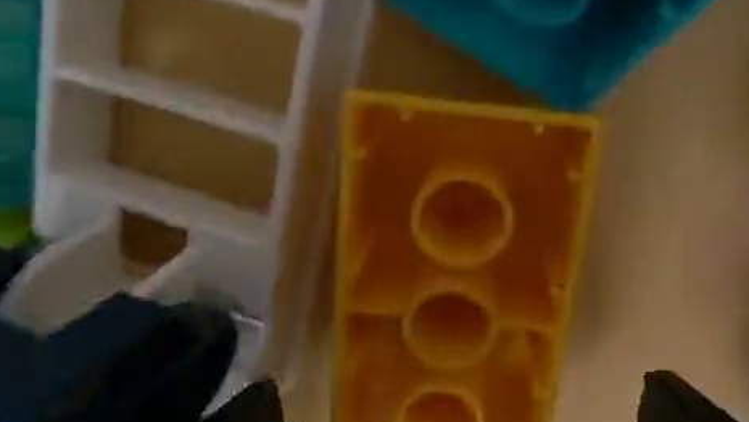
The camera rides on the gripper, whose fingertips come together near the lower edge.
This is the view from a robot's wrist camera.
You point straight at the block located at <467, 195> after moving 0.0 cm right and 3.2 cm up.
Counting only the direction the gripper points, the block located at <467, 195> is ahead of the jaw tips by 0.8 cm.
